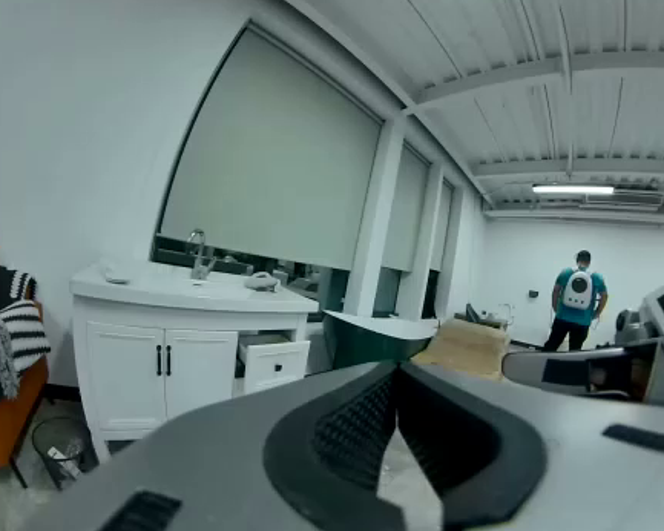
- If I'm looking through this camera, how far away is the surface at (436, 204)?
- 2.74 m
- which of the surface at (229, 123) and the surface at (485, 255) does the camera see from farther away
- The surface at (485, 255)
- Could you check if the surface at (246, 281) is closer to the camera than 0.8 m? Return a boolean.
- False
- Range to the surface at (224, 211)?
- 1.54 m
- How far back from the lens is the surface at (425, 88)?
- 1.89 m
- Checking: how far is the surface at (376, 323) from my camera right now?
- 2.08 m
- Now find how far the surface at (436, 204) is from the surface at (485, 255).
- 2.19 m
